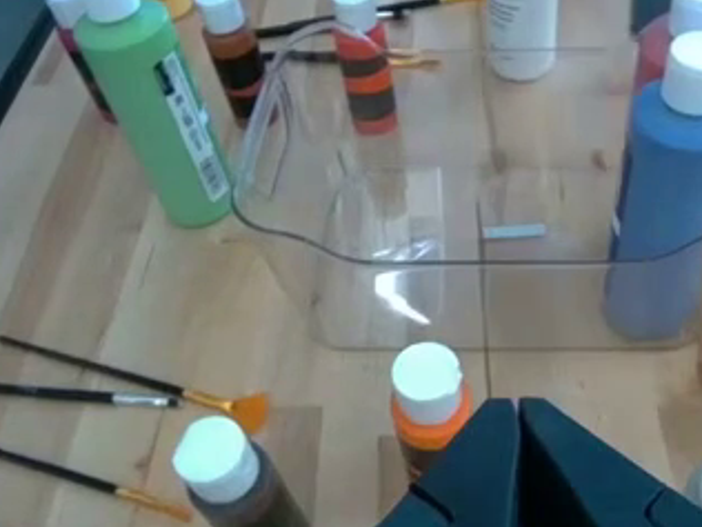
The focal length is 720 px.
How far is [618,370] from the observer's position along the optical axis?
36.8 centimetres

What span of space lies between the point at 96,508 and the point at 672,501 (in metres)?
0.36

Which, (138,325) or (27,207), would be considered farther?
(27,207)

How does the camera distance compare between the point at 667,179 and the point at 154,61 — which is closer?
the point at 667,179

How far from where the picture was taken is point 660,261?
0.979ft

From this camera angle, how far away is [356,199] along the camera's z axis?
1.602 feet

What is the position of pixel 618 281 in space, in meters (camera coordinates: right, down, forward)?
(0.123, 0.008, 0.316)

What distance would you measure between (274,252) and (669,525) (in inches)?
11.83

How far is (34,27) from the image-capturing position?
2.287 feet

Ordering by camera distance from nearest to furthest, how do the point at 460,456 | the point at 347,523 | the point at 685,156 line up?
1. the point at 460,456
2. the point at 685,156
3. the point at 347,523

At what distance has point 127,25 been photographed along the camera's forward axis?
39.8cm

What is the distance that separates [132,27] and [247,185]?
4.30 inches

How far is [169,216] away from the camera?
49.7cm

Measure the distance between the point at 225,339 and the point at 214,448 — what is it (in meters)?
0.16

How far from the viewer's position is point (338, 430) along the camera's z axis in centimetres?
37.8

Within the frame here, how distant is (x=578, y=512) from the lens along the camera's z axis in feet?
0.23

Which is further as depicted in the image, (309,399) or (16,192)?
(16,192)

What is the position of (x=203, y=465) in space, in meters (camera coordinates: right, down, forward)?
(-0.052, 0.074, 0.267)

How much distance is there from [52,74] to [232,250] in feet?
0.91

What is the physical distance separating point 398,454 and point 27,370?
224 mm

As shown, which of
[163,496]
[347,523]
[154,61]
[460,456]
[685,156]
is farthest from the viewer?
[154,61]

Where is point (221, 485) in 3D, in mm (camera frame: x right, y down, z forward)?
(-46, 82, 268)

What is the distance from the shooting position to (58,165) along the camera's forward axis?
561mm
